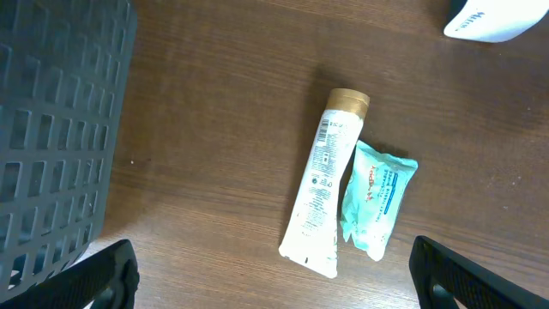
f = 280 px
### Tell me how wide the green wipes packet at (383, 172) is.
64 millimetres

